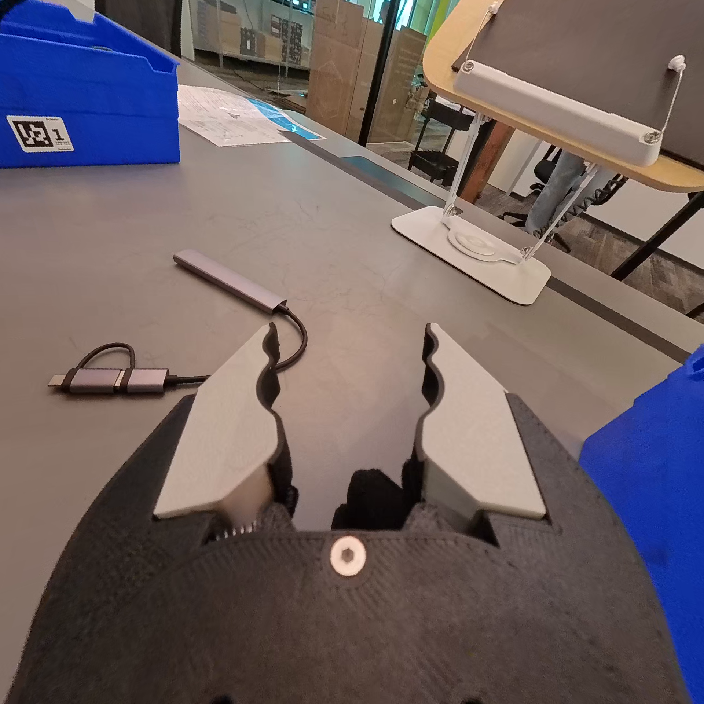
How far away does the surface at (101,98) sit from the point where this was shot?
a. 83.0 cm
b. 30.0 cm
c. 49.9 cm
b. 30.0 cm

Farther one, the surface at (605,149) or the surface at (429,348)?
a. the surface at (429,348)
b. the surface at (605,149)
b. the surface at (605,149)

What's the z-distance of the surface at (442,259) from the camera?
a. 122.5 cm
b. 70.1 cm
c. 40.1 cm
c. 40.1 cm

Are the camera and the surface at (323,349) separated by more than 18 cm?
a. No
b. Yes
b. Yes

Does the surface at (144,250) sit beyond the 59 cm mark from the camera?
a. Yes
b. No
b. No

how far away is the surface at (442,259) from the surface at (165,288)
a. 62.5 cm
b. 119.8 cm
c. 229.5 cm
d. 32.6 cm
d. 32.6 cm

How far from the camera would you say the surface at (165,288) is?
a. 12.5 cm
b. 24.1 cm
c. 46.6 cm
b. 24.1 cm

What's the as-the-crow-flies distance from the surface at (323,349) to the surface at (605,149)?
a. 55.3 cm
b. 32.9 cm
b. 32.9 cm

